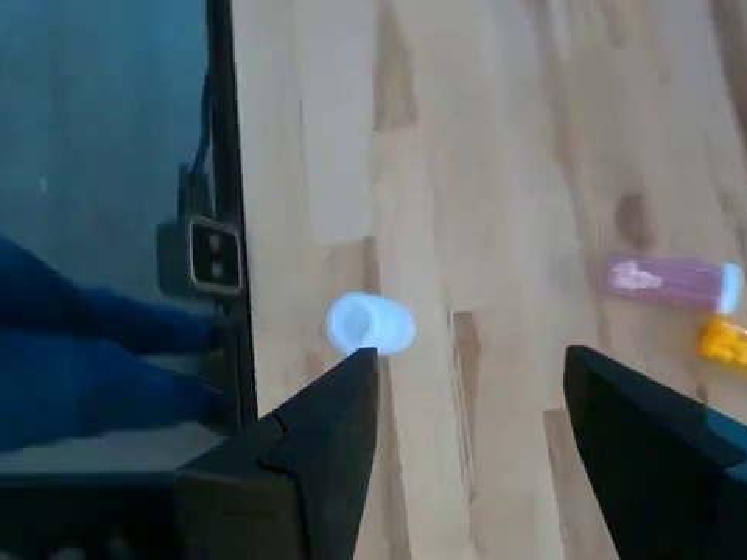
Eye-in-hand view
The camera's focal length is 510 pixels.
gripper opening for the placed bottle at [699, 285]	0.024 metres
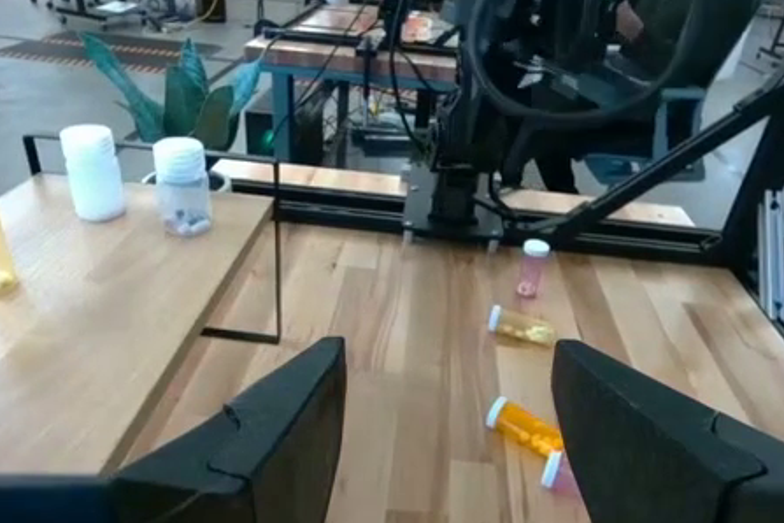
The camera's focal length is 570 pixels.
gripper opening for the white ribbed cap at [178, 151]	0.031 metres
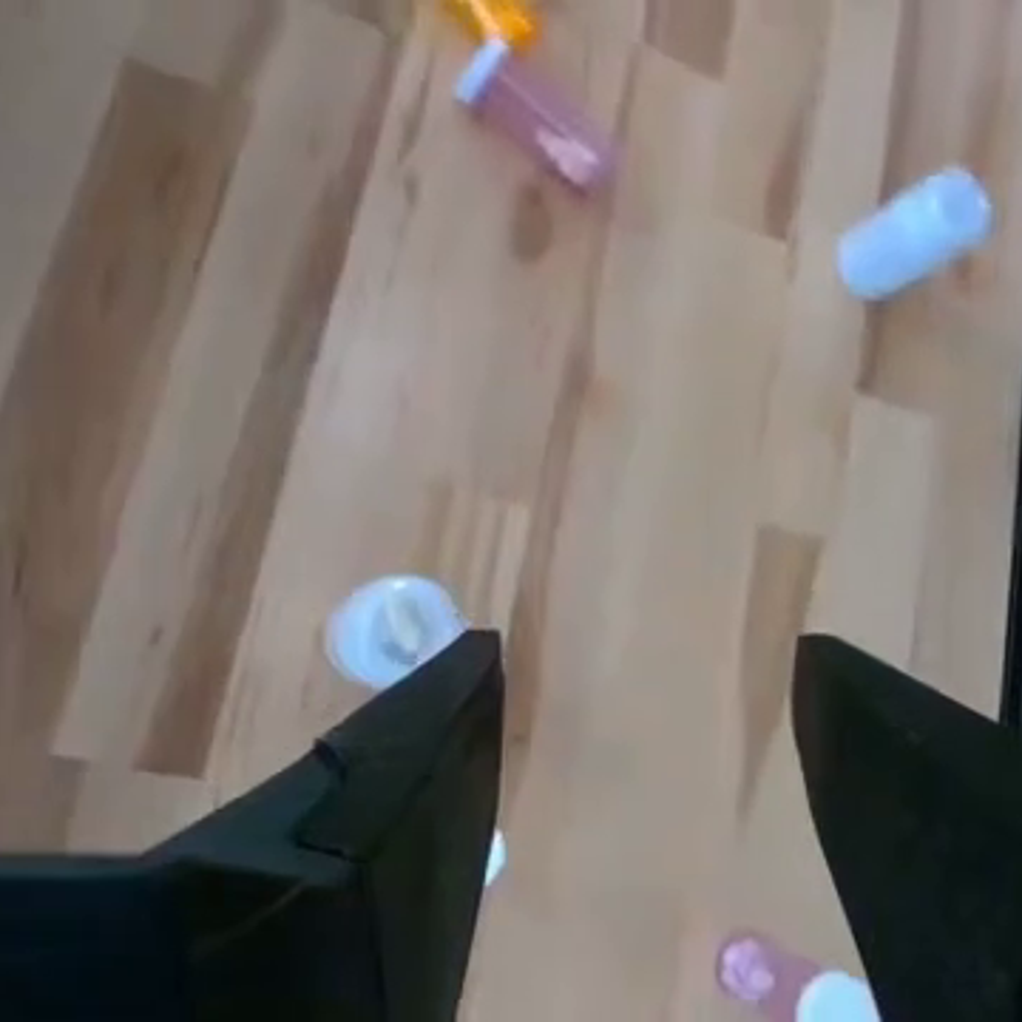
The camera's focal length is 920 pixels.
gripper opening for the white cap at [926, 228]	0.034 metres
